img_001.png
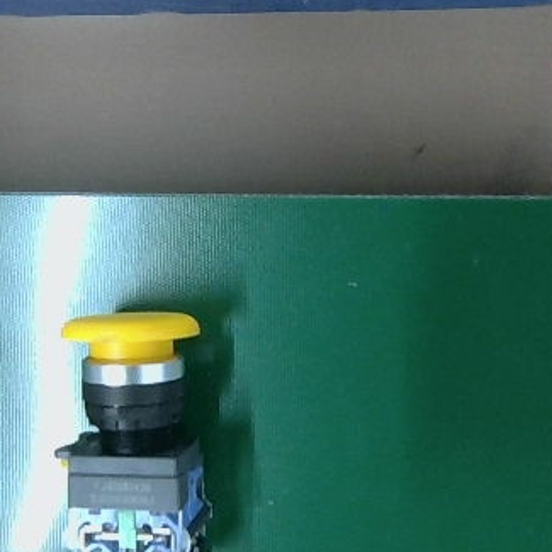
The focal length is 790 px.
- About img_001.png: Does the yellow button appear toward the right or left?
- left
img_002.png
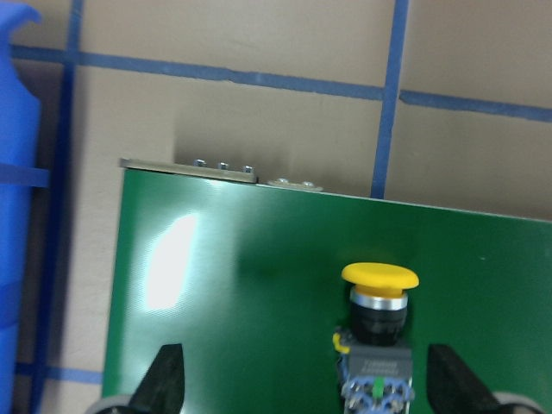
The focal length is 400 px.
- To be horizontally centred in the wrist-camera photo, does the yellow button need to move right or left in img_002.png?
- left
